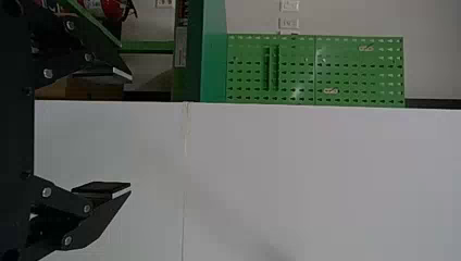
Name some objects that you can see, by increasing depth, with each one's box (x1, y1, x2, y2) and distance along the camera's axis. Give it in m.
- cardboard box: [36, 77, 124, 101], 0.986 m
- green perforated metal panel: [315, 36, 404, 108], 1.266 m
- green perforated metal panel: [226, 35, 315, 104], 1.282 m
- white wall outlet: [279, 17, 299, 29], 1.377 m

